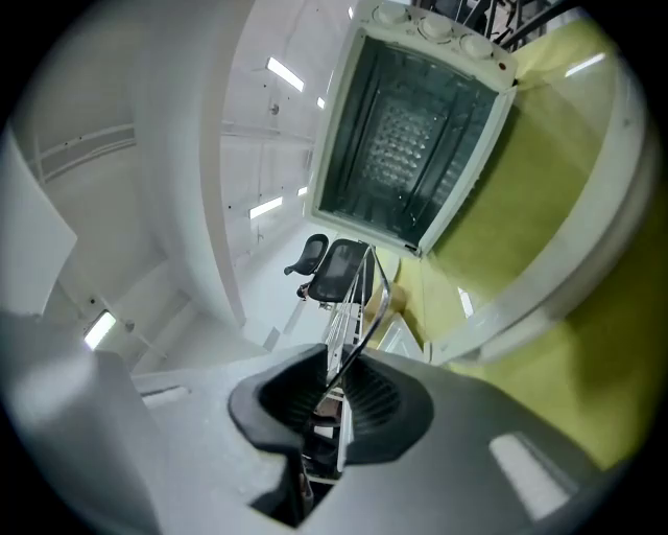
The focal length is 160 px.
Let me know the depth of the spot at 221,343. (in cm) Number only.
225.7
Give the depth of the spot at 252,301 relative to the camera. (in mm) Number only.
3001
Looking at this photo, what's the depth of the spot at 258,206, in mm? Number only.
2959
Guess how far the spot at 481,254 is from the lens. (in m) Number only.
0.165
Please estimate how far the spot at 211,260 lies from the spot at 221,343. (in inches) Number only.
66.7
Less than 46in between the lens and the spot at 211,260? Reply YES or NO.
NO.
